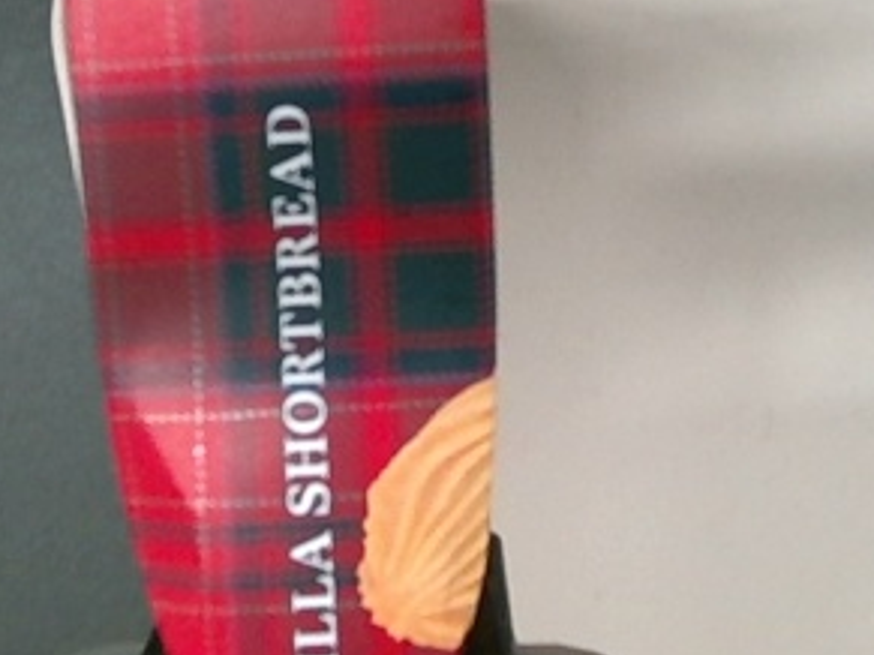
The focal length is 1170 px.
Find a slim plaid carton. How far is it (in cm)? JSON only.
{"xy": [277, 28], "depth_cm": 11.4}
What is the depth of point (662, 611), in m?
0.277
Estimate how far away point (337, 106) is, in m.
0.116
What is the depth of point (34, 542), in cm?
27.3
